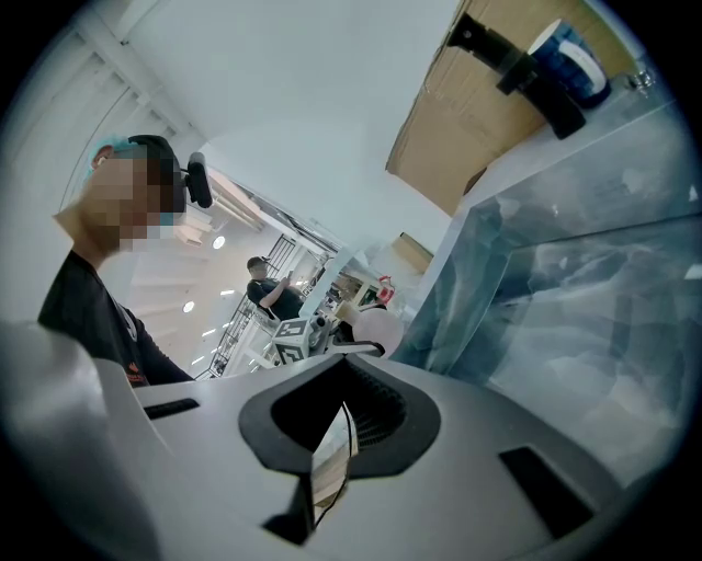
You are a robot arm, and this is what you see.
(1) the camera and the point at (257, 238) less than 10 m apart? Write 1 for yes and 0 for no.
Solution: 1
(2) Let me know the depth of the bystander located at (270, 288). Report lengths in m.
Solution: 1.611 m
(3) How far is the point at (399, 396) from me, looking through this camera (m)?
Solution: 0.061 m
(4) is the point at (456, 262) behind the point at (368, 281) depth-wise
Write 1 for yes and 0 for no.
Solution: 0
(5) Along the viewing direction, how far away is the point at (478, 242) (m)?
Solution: 0.247 m
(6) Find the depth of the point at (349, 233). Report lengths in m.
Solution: 1.474 m
